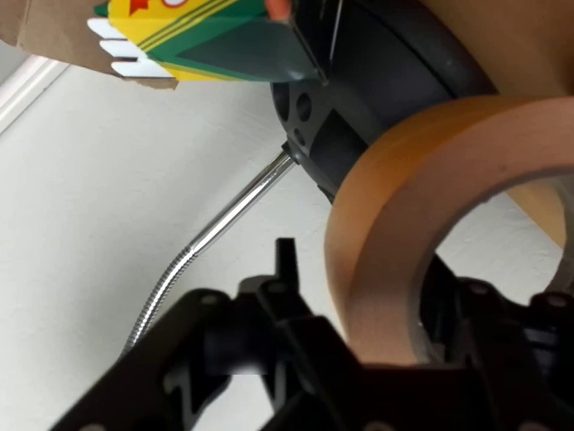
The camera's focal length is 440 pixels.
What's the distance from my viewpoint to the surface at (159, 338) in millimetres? 100
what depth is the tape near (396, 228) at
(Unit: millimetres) 125
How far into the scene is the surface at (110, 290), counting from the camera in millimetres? 425
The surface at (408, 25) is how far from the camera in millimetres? 209
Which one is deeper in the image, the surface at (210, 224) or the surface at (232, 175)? surface at (232, 175)
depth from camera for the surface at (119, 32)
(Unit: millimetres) 200
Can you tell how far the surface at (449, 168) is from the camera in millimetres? 121
